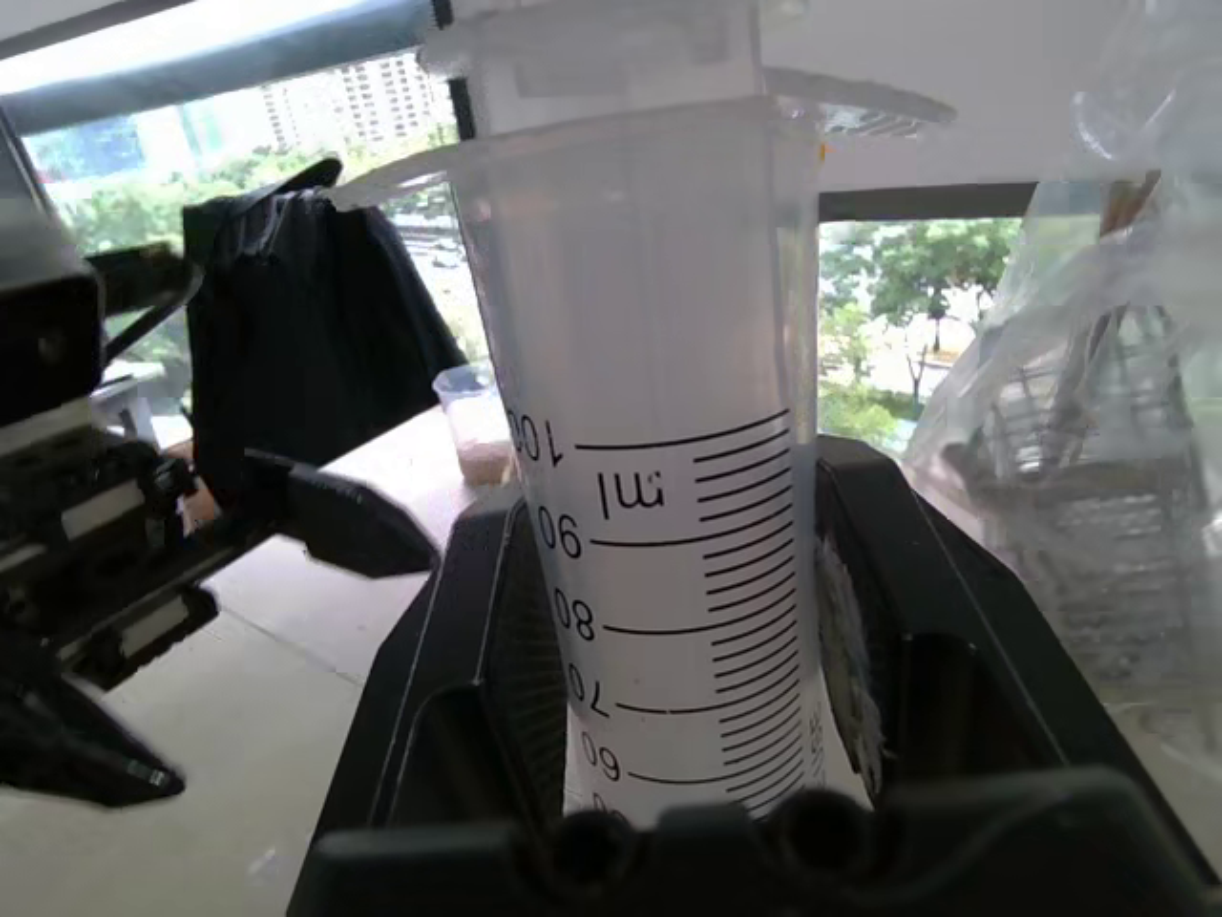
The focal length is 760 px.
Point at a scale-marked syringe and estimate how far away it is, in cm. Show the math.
Position in the image: (690, 660)
Opposite edges: (556, 618), (812, 611)
Size in the image = √((812 − 556)² + (618 − 611)²) = 256 px
Actual size ≈ 2.8 cm
Depth = focal length × actual size / size in the image = 760 × 2.8 / 256 = 8.3 cm
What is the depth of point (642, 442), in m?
0.071
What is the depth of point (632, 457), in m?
0.072
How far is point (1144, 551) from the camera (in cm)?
29.4
